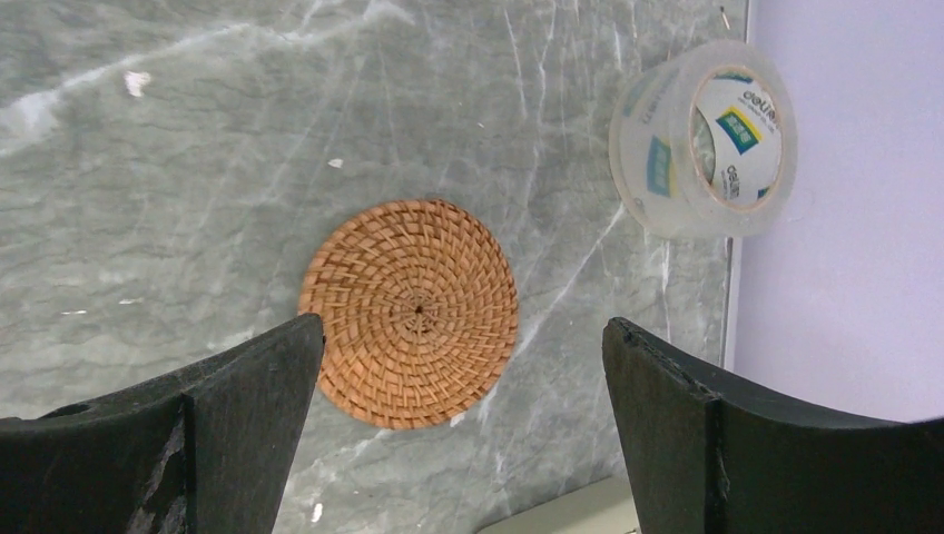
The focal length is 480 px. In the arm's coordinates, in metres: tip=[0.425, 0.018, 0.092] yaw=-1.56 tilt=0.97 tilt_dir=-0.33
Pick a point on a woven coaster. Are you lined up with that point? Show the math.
Woven coaster: at (407, 288)
Going straight down, the gripper lands at: (394, 308)
Error right in the picture ~ 0.006 m
Error up in the picture ~ 0.010 m
Picture right, in the arm's axes = (cos(yaw), sin(yaw)) = (cos(-1.56), sin(-1.56)) = (0.011, -1.000)
Picture up, in the arm's axes = (-sin(yaw), cos(yaw)) = (1.000, 0.011)
Move = error right * picture right + error up * picture up = 0.006 * (0.011, -1.000) + 0.010 * (1.000, 0.011) = (0.010, -0.006) m
New position = tip + move = (0.425, 0.018) + (0.010, -0.006) = (0.435, 0.012) m
Distance to move = sqrt(0.010**2 + (-0.006)**2) = 0.012 m
Lined up (within 0.02 m)? 0.012 < 0.02, so yes
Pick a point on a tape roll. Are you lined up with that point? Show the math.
Tape roll: at (679, 150)
Going straight down, the gripper lands at: (394, 308)
Error right in the picture ~ 0.136 m
Error up in the picture ~ 0.079 m
Picture right, in the arm's axes = (cos(yaw), sin(yaw)) = (cos(-1.56), sin(-1.56)) = (0.011, -1.000)
Picture up, in the arm's axes = (-sin(yaw), cos(yaw)) = (1.000, 0.011)
Move = error right * picture right + error up * picture up = 0.136 * (0.011, -1.000) + 0.079 * (1.000, 0.011) = (0.080, -0.135) m
New position = tip + move = (0.425, 0.018) + (0.080, -0.135) = (0.505, -0.117) m
Distance to move = sqrt(0.080**2 + (-0.135)**2) = 0.157 m
Lined up (within 0.02 m)? 0.157 >= 0.02, so no
